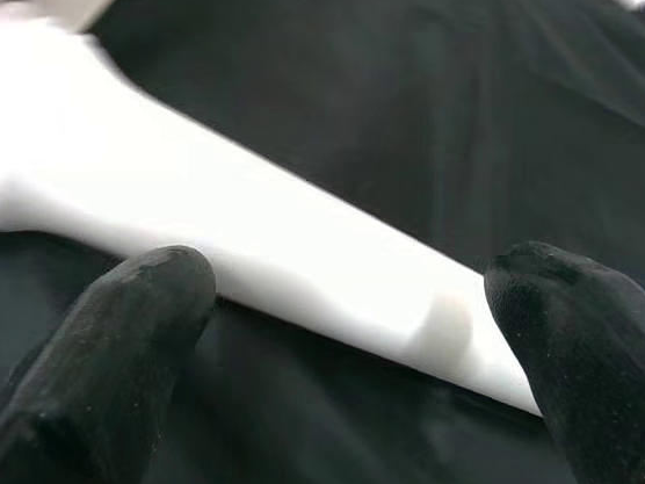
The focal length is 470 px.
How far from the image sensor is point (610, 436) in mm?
66

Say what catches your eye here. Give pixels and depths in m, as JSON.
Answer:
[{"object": "leg", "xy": [282, 260], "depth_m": 0.116}]

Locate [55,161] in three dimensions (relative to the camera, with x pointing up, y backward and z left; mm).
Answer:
(17, -98, 57)

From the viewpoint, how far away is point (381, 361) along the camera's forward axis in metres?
0.14

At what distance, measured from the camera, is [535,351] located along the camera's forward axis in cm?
8.3

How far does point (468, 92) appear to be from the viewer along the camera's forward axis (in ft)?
0.80

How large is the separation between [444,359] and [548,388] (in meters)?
0.05

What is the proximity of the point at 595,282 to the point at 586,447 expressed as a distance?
24mm

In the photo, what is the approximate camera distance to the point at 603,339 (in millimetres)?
68

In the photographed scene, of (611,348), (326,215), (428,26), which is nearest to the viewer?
(611,348)

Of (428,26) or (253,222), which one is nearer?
(253,222)

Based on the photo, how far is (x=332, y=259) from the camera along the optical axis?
0.392 feet

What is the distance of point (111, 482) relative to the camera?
0.207 ft

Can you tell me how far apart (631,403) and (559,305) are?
18mm

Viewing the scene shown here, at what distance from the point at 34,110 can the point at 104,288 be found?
54 mm

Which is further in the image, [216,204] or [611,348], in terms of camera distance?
[216,204]

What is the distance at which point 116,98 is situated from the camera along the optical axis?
0.11 meters

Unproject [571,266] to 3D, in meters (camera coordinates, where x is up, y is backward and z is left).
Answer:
(-0.004, -0.080, -0.041)
